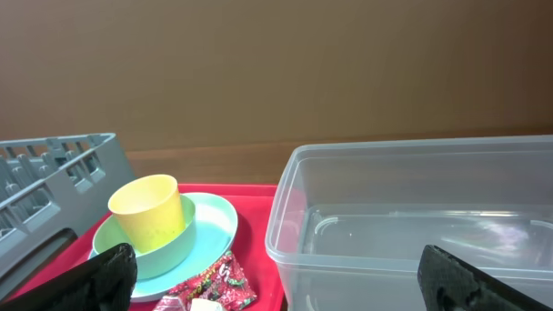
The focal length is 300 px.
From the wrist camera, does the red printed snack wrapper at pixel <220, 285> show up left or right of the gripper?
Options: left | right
left

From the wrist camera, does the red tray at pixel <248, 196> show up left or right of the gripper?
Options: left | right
left

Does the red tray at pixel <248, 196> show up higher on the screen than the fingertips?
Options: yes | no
yes

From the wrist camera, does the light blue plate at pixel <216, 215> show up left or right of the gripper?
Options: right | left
left

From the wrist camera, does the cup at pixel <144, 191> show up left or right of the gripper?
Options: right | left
left

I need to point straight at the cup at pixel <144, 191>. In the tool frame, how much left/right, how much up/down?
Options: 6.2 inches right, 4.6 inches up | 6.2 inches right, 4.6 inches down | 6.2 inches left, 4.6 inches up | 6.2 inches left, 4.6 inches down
6.2 inches left, 4.6 inches down

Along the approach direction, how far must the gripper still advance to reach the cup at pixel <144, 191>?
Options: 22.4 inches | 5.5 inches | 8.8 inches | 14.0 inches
8.8 inches

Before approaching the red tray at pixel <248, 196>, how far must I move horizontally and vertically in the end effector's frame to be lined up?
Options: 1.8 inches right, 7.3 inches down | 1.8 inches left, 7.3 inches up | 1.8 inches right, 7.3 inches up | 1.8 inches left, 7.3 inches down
1.8 inches left, 7.3 inches down

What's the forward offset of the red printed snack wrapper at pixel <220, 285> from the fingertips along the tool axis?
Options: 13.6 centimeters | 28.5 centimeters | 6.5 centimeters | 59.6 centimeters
13.6 centimeters

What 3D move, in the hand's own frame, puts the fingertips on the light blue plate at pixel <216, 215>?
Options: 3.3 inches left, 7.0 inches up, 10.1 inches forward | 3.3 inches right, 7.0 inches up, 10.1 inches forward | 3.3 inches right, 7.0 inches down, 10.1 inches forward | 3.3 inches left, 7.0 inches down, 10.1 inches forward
3.3 inches left, 7.0 inches down, 10.1 inches forward

